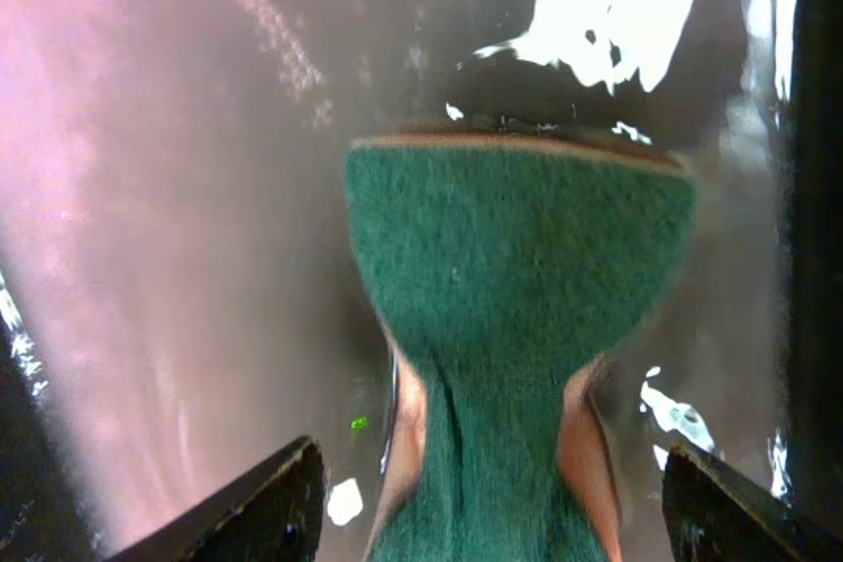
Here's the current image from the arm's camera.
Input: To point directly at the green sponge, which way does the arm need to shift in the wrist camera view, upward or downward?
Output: up
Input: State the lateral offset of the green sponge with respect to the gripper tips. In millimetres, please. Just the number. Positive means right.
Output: 4
